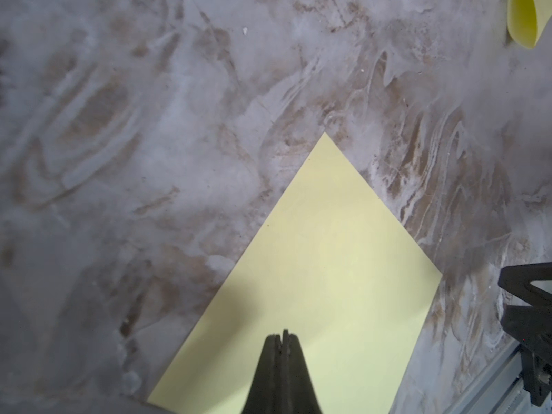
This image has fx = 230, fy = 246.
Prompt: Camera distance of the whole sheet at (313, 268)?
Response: The depth is 5.0 in.

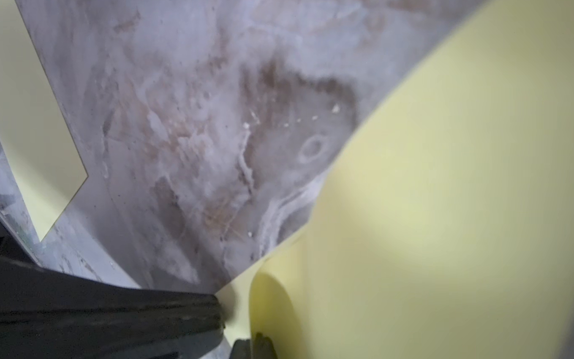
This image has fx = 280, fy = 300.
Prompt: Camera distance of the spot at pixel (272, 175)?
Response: The depth is 3.2 in.

